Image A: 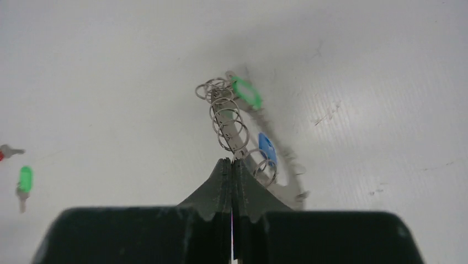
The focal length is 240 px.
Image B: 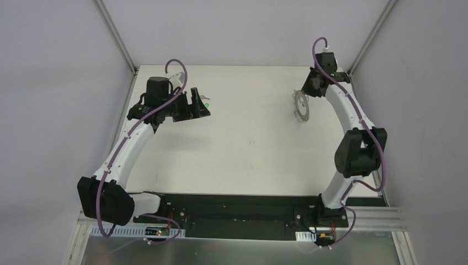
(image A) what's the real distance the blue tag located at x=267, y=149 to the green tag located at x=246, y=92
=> ~0.080m.
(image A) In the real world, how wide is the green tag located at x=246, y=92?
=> ~0.023m.
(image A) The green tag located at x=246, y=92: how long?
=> ~0.052m.
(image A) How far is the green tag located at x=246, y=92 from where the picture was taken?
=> ~0.312m.
